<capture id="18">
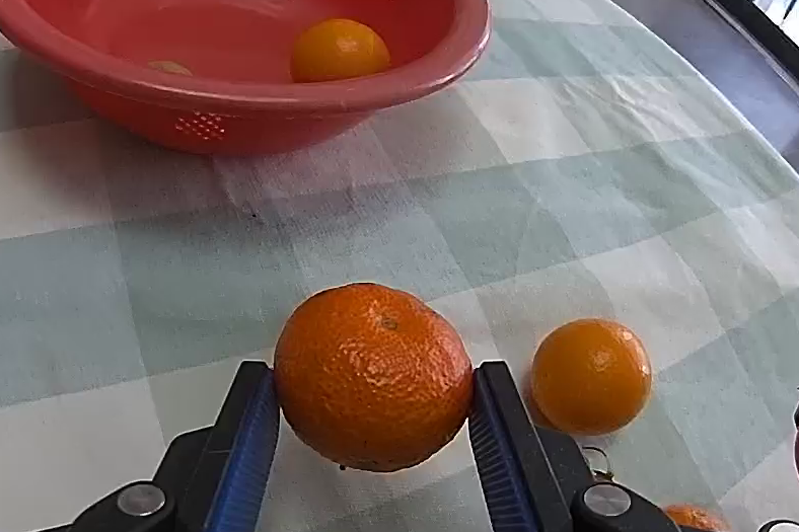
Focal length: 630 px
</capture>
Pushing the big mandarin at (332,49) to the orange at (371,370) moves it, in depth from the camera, closer
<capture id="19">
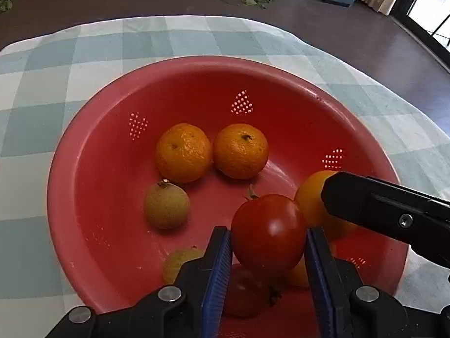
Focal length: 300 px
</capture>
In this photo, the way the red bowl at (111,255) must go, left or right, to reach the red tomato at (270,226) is right.
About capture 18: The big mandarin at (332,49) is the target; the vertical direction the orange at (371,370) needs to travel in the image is up.
